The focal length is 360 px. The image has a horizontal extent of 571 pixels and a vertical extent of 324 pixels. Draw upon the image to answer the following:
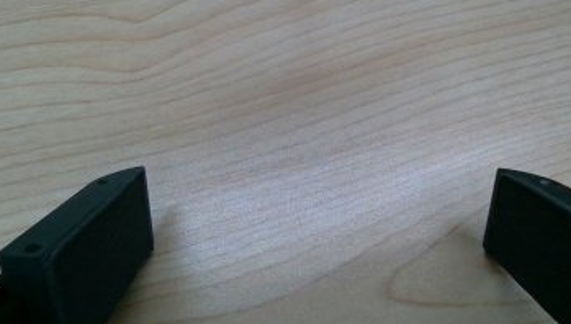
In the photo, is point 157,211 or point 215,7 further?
point 215,7

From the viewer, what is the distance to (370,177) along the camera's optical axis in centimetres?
10.7

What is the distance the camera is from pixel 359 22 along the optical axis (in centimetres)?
13.5

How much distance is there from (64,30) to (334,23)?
0.103m

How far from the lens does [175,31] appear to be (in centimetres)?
13.4

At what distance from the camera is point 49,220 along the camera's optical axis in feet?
0.203

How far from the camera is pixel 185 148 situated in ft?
0.365

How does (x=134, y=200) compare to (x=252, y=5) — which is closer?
(x=134, y=200)

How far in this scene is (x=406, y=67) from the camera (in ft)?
0.410

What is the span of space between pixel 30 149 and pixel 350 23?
0.119 m

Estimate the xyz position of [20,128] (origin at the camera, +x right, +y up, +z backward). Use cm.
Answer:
(-8.7, 1.1, -11.5)

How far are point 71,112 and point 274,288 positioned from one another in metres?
0.088

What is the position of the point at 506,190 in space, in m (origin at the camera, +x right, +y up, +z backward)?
(0.050, -0.006, -0.079)

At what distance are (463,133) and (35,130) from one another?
0.139 meters

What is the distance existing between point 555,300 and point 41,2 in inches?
7.53

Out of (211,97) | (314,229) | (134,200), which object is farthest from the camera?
(211,97)

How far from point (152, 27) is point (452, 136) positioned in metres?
0.115

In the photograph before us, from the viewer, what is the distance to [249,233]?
99 mm

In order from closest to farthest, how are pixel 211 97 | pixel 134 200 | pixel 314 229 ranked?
pixel 134 200
pixel 314 229
pixel 211 97

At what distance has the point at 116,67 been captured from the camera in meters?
0.126

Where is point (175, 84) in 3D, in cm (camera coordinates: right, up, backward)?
(-3.8, 2.7, -12.3)

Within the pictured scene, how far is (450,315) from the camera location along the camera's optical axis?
0.293 ft
